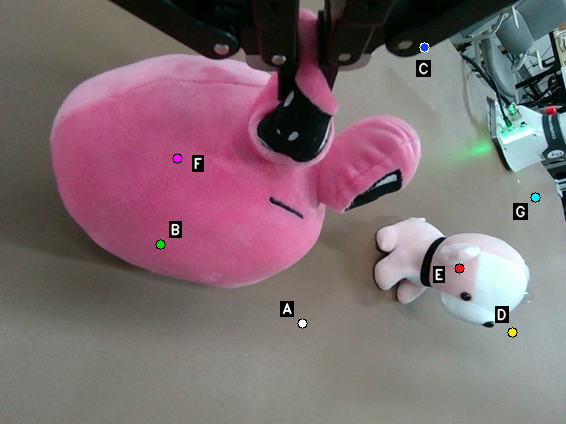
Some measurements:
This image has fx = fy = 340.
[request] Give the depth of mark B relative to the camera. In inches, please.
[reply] around 7.8 in
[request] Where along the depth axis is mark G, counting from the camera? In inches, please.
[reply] around 47.9 in
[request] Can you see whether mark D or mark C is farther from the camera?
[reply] mark D
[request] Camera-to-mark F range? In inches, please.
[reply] around 6.7 in
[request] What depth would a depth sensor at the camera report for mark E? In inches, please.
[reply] around 15.8 in
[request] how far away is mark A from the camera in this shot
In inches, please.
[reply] around 15.4 in
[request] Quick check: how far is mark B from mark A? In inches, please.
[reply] around 9.5 in
